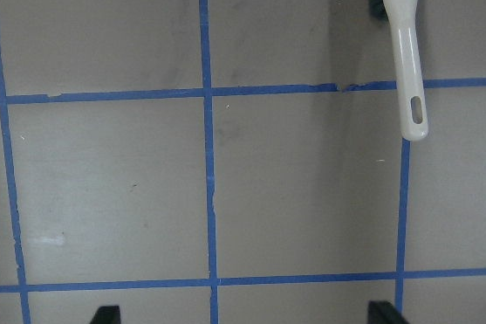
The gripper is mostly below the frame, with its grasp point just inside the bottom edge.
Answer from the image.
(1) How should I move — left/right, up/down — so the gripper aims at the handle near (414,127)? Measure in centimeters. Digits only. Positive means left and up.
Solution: (-18.5, +7.2)
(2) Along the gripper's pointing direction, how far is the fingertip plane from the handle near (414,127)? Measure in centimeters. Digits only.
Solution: 24.8
